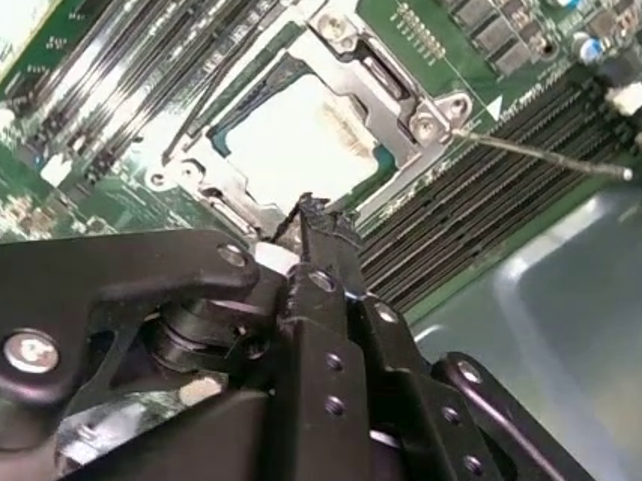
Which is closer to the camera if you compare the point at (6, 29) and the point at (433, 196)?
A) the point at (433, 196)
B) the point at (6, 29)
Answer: B
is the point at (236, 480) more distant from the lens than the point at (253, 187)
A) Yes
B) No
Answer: B
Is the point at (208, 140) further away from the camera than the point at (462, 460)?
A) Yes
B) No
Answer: A
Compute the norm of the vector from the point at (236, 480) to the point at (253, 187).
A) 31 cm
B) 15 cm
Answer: B
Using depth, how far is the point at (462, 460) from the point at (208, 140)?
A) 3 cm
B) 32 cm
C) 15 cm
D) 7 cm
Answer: C
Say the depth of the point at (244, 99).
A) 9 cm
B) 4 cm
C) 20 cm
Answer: C
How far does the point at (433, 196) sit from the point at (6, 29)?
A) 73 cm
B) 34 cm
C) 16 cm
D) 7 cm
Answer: C
